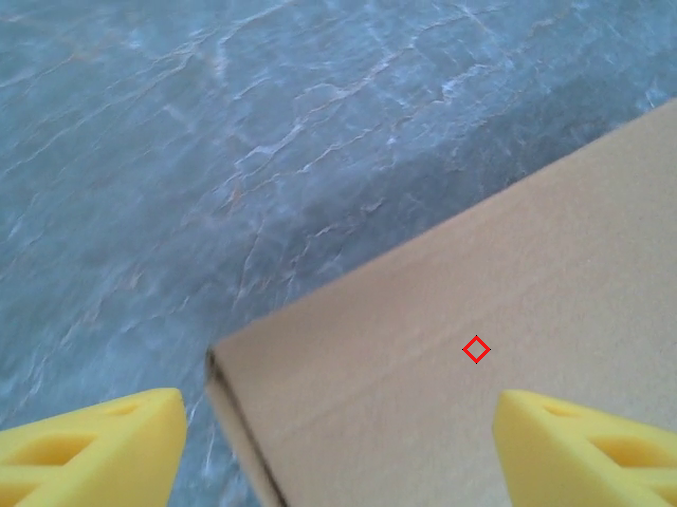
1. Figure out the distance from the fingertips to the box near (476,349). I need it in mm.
92
